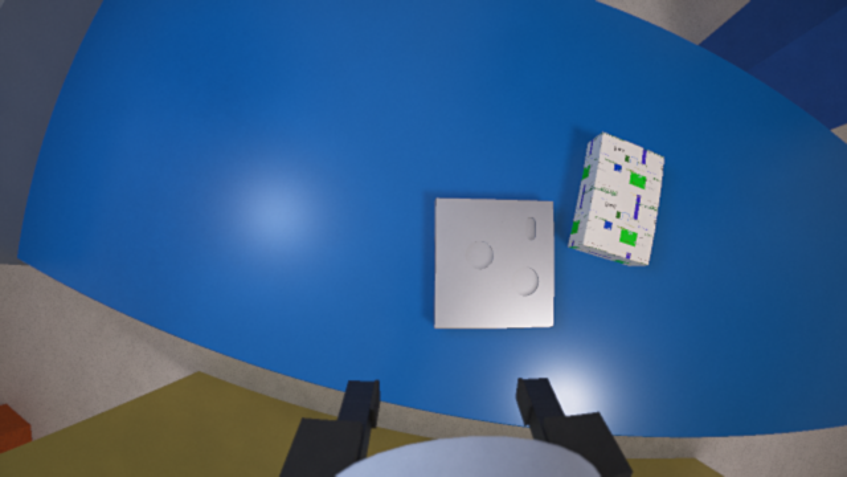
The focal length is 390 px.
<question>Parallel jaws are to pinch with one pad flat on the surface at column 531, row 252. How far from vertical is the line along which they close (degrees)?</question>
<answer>0°.</answer>
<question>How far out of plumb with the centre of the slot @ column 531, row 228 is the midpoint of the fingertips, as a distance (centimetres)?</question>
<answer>13 cm.</answer>
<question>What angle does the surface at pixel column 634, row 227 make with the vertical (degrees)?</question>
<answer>90°.</answer>
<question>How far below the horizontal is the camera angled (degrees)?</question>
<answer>85°.</answer>
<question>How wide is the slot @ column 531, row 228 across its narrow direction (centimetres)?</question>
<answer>1 cm.</answer>
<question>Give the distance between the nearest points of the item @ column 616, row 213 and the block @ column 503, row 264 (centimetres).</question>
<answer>2 cm.</answer>
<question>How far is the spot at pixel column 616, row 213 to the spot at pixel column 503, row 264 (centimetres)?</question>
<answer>12 cm.</answer>
